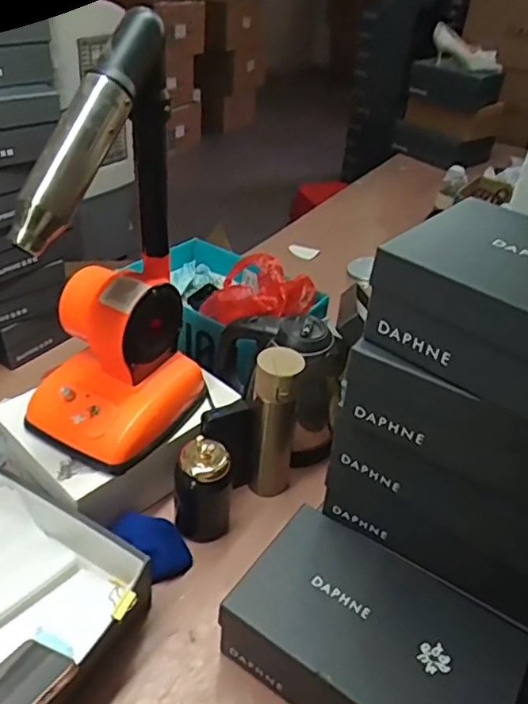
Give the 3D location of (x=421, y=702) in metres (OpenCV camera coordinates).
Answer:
(0.155, 0.345, 0.575)

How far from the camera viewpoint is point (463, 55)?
1.870 meters

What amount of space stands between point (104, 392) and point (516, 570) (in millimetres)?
529

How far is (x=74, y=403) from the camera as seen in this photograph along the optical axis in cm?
76.6

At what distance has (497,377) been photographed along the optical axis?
0.477m

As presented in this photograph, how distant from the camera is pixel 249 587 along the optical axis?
64.8cm

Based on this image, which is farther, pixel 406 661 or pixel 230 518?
pixel 230 518

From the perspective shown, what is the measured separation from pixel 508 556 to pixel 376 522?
0.156 m

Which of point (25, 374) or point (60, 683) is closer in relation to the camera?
point (60, 683)

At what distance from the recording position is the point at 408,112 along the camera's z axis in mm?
2034

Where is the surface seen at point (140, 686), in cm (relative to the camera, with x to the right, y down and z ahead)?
(-13.9, 37.8, 65.6)

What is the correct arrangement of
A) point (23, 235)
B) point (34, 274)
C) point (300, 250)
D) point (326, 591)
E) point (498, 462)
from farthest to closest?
point (300, 250)
point (34, 274)
point (326, 591)
point (23, 235)
point (498, 462)

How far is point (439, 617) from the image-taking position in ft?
2.095

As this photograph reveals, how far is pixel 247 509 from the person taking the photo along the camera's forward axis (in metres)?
0.854

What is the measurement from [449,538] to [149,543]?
1.234 feet

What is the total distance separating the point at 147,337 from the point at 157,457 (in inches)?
7.03

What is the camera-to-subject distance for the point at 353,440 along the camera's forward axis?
2.093 feet

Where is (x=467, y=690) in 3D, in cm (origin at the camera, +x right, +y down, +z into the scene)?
(20.4, 33.9, 58.6)

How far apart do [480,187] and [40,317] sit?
1135mm

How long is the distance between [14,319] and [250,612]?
0.669m

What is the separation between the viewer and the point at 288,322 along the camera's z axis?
85.8cm

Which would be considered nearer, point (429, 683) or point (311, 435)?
point (429, 683)

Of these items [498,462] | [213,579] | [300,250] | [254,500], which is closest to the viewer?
[498,462]
